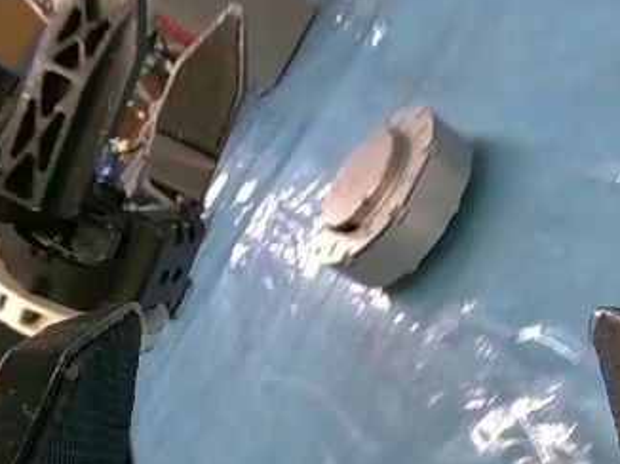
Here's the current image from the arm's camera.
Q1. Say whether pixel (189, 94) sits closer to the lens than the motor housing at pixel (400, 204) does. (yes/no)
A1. Yes.

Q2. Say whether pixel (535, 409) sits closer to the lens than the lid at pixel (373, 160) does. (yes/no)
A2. Yes.

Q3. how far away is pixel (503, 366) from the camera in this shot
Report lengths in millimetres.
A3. It's 283 mm away.

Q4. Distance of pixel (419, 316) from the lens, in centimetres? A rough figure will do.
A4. I'd estimate 35 cm.

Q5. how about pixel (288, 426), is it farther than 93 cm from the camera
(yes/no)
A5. No.

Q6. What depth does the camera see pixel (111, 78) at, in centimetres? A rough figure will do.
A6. Estimated at 20 cm.

